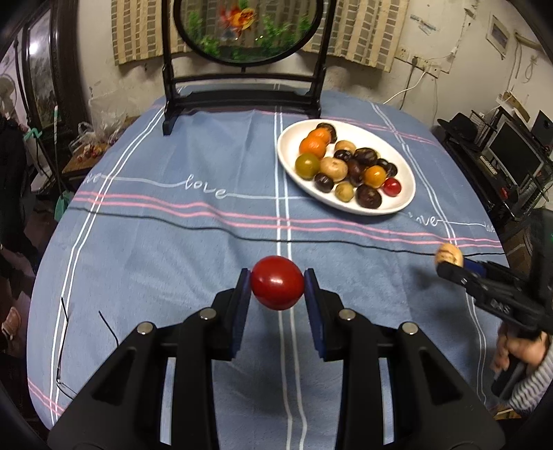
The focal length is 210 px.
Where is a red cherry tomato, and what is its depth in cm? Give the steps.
Location: (277, 280)
Opposite edges: (257, 262), (296, 302)
Size in the image = sqrt((296 - 257)**2 + (302 - 262)**2) = 56 px
True size ~ 3.1 cm
Depth = focal length * true size / size in the image = 210 * 3.1 / 56 = 11.6 cm
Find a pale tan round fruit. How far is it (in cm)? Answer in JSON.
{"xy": [333, 168], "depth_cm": 31.0}
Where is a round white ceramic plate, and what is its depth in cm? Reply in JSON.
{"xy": [290, 138], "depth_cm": 37.0}
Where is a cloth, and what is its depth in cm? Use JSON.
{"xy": [196, 204], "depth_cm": 27.7}
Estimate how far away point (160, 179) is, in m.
0.303
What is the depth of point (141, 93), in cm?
91.3
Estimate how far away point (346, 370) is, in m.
0.053
